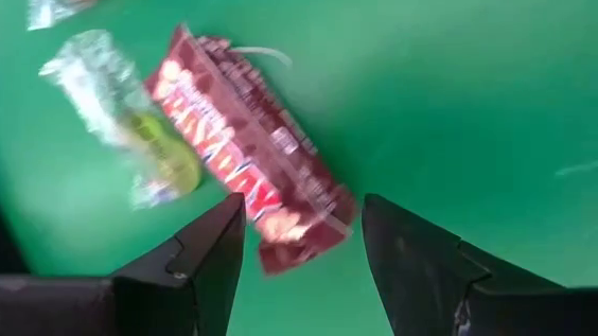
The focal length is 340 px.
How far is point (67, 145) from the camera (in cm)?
16.9
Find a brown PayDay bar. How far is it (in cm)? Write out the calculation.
Location: (208, 87)
Edge pixels: (176, 29), (321, 252)
Size in the image = √((321 − 176)² + (252 − 29)²) = 266 px
Real size ≈ 9.4 cm
Distance = focal length × real size ÷ size in the image = 340 × 9.4 ÷ 266 = 12.0 cm
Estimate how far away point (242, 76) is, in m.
0.123
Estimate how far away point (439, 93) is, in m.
0.116
